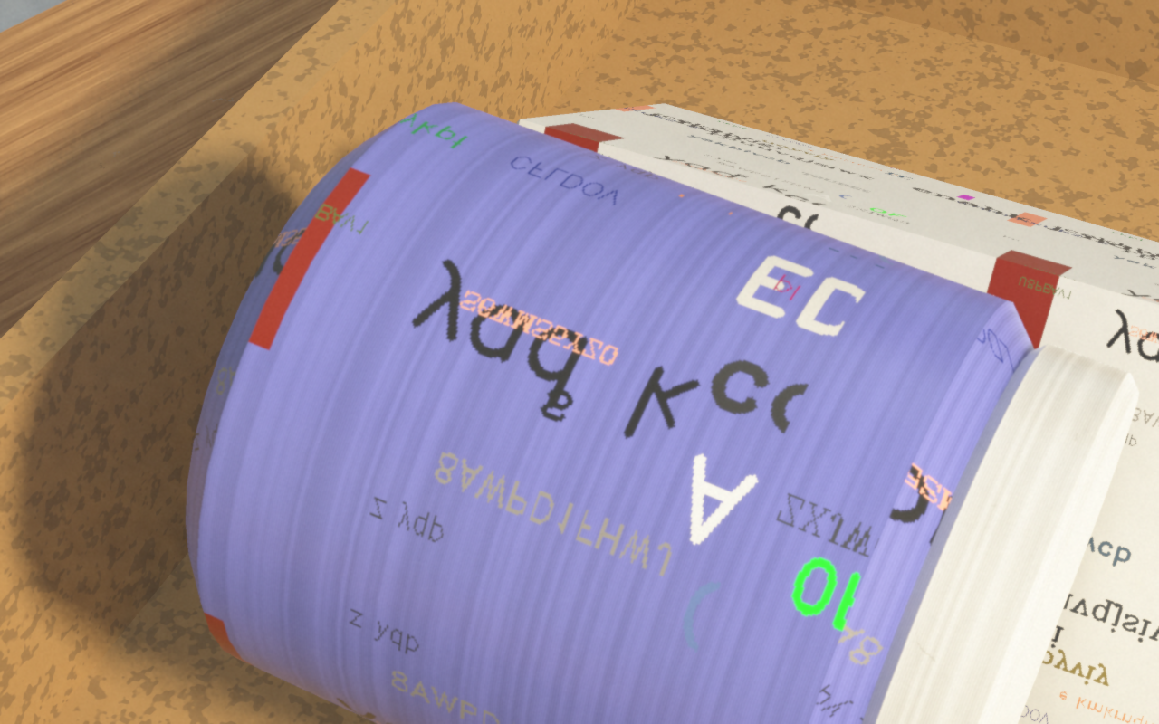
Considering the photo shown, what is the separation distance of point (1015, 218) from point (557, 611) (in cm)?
14.5

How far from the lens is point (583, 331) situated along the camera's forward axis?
0.845ft

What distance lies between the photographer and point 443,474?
25.6 cm

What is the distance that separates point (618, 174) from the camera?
283 millimetres

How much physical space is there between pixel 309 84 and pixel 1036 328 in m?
0.154

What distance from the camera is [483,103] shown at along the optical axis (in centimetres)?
47.0

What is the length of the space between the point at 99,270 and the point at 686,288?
0.451 feet

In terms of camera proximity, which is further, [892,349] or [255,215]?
[255,215]

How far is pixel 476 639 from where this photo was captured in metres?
0.259

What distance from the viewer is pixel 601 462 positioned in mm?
251

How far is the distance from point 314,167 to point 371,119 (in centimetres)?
2.2

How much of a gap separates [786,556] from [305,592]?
65 millimetres

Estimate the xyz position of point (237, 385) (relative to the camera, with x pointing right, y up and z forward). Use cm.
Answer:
(-4.4, -0.3, 26.5)

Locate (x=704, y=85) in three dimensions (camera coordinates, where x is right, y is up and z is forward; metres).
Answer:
(0.031, 0.069, 0.513)

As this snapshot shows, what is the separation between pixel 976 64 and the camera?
0.518 metres

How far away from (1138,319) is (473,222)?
0.349 feet

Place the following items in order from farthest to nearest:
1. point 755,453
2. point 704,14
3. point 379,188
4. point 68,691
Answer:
point 704,14 → point 68,691 → point 379,188 → point 755,453

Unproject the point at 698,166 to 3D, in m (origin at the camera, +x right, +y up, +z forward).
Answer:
(0.019, 0.032, 0.336)

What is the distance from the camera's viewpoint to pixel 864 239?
1.059ft

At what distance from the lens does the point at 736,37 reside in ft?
1.732

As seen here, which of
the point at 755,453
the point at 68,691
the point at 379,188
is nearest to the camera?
the point at 755,453

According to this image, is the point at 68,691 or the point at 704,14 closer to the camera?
the point at 68,691

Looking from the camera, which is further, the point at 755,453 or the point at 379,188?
the point at 379,188
